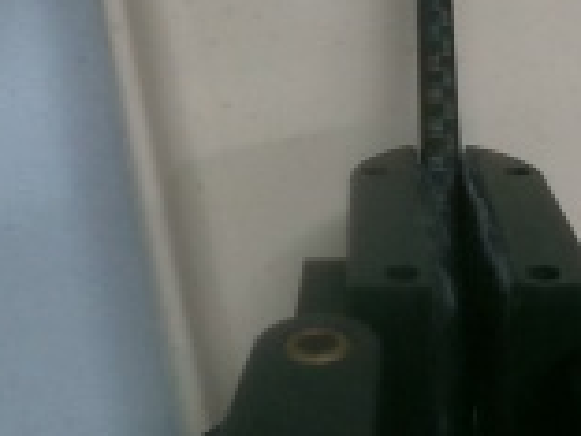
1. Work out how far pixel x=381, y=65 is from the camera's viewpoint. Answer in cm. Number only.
12.3
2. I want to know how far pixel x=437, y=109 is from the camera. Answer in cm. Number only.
10.4
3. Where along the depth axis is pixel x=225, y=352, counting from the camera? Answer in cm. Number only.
10.7
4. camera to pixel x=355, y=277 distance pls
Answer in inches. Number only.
3.0
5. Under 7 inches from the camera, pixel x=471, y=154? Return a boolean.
true
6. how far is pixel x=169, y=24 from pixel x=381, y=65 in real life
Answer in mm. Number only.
32
